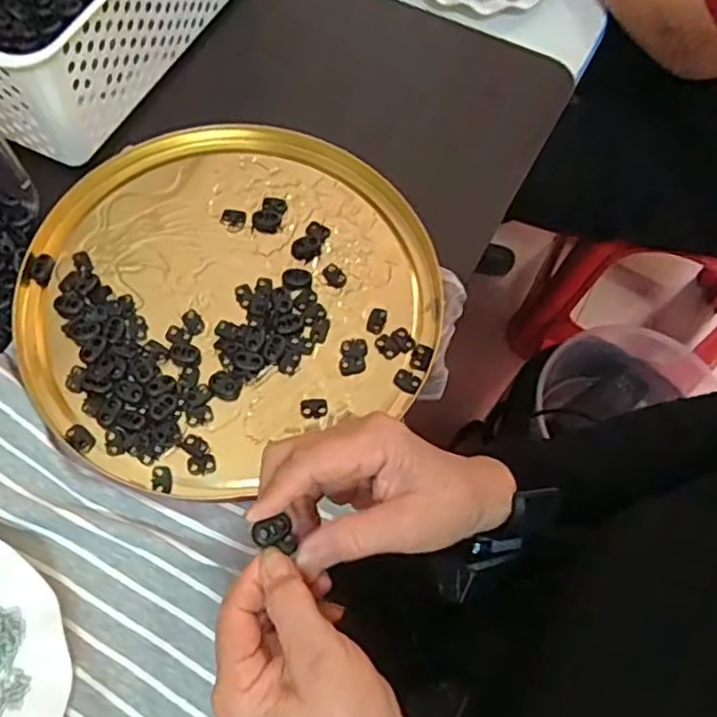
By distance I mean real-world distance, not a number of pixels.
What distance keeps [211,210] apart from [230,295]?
7.7cm

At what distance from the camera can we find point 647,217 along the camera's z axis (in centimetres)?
92.1

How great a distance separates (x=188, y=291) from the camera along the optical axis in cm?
47.3

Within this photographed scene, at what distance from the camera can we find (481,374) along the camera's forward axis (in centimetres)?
136.9

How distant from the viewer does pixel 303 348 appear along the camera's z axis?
1.509ft

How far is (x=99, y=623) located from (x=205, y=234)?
28.5 centimetres

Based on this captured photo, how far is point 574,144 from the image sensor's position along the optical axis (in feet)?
2.90

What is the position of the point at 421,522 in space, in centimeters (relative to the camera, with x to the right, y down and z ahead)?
(3.1, 8.3, 32.7)

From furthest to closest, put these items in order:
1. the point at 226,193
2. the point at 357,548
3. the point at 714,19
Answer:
1. the point at 714,19
2. the point at 226,193
3. the point at 357,548

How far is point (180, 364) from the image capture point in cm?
44.6

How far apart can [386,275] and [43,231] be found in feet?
0.86

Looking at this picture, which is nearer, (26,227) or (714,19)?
(26,227)

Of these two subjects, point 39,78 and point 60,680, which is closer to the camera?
point 60,680

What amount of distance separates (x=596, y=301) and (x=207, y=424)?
1.23 m

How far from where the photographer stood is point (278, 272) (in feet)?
1.58

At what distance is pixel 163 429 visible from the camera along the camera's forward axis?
1.373 feet

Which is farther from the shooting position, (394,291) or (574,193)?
(574,193)

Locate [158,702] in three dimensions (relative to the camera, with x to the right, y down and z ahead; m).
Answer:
(-0.116, 0.199, 0.351)

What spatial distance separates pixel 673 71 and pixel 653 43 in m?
0.04

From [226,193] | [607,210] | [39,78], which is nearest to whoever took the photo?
[39,78]

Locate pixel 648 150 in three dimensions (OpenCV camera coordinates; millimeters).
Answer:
(345, -247, 858)

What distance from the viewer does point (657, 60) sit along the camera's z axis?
769mm

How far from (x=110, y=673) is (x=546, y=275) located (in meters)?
1.15
